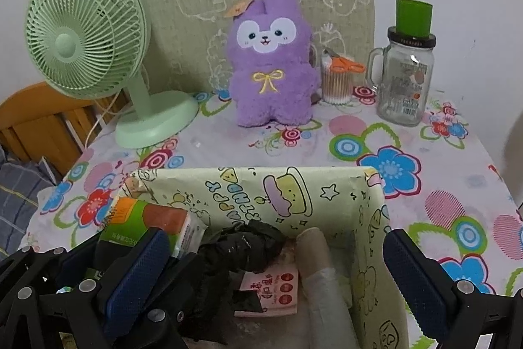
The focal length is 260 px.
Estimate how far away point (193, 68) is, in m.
0.499
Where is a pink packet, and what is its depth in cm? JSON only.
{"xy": [274, 289], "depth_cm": 15.8}
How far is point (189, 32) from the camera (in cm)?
44.6
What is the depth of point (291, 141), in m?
0.365
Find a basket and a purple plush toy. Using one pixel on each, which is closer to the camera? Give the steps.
Basket: pixel (375, 247), depth ≈ 13.9 cm
Purple plush toy: pixel (272, 62), depth ≈ 35.4 cm
Comparison: 13.9 < 35.4
Closer: basket
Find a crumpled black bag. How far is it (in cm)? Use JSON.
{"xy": [236, 247], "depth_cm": 16.2}
